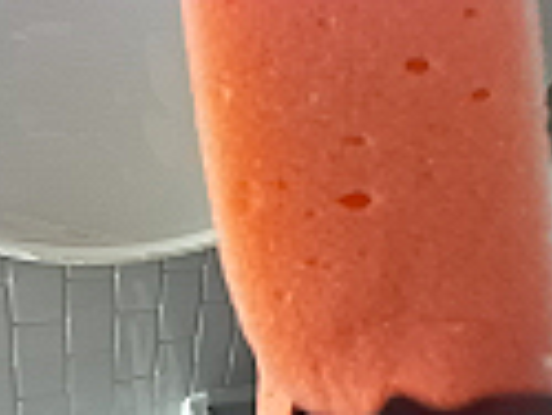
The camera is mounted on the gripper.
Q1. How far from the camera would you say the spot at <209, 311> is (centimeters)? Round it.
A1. 80 cm, roughly.

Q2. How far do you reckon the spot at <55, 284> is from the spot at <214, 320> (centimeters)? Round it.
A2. I get 31 cm.

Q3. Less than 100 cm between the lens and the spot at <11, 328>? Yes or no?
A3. yes

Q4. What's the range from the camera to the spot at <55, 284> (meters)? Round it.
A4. It's about 0.67 m away.

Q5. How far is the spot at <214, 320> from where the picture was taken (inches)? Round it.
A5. The spot at <214, 320> sits about 32 in away.

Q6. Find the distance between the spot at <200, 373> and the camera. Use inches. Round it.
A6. Roughly 34 in from the viewpoint.

